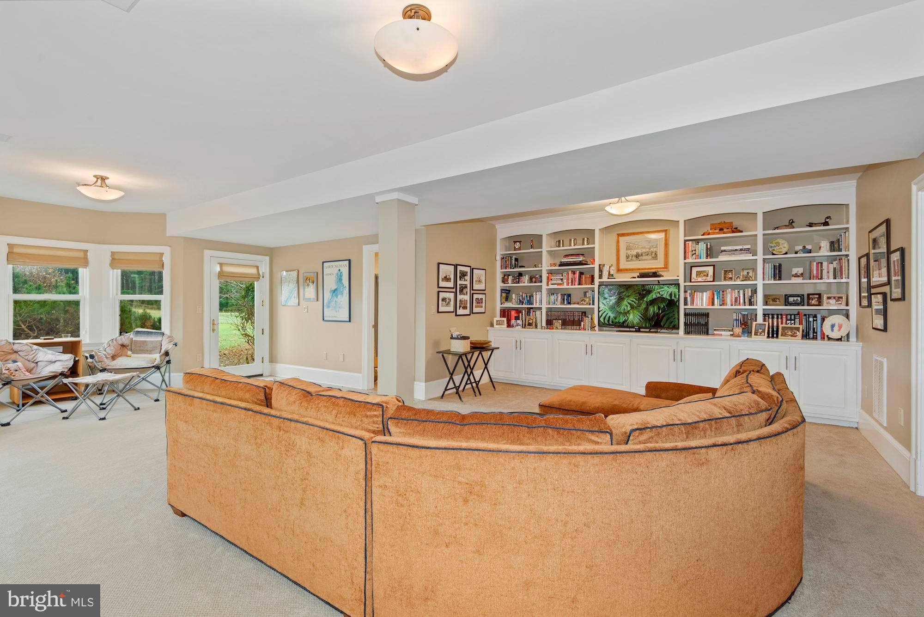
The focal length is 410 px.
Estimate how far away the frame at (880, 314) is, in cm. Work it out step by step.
Edges: (879, 292), (879, 330)
True size ≈ 35.2 cm
Apparent size = 330 − 292 = 38 px
Distance = focal length × true size / apparent size = 410 × 35.2 / 38 = 379.8 cm
